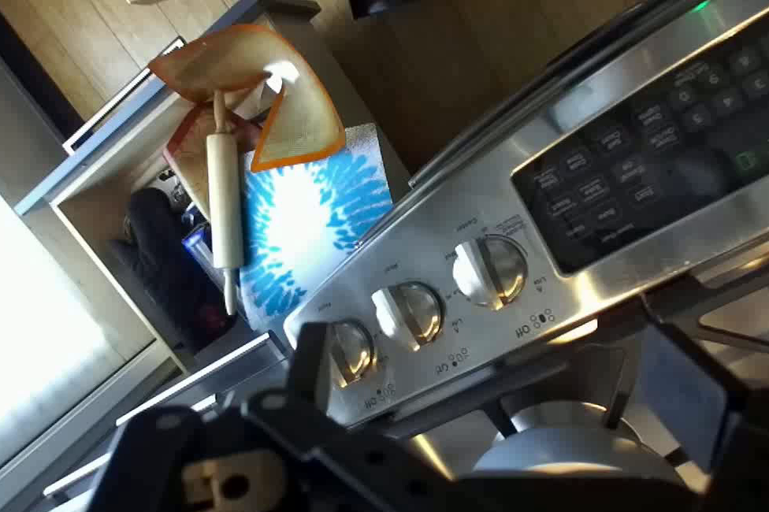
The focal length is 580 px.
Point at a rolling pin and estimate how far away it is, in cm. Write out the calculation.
Pixel: (226, 200)
Edges: (219, 91), (230, 314)
Size in pixels = √((230 - 219)² + (314 - 91)²) = 223 px
True size ≈ 46.9 cm
Distance from the camera = focal length × true size / size in pixels = 580 × 46.9 / 223 = 122.0 cm
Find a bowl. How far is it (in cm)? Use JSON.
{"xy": [575, 456], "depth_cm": 36.8}
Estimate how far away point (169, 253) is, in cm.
128.5
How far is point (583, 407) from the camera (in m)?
0.442
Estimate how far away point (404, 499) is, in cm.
8.3
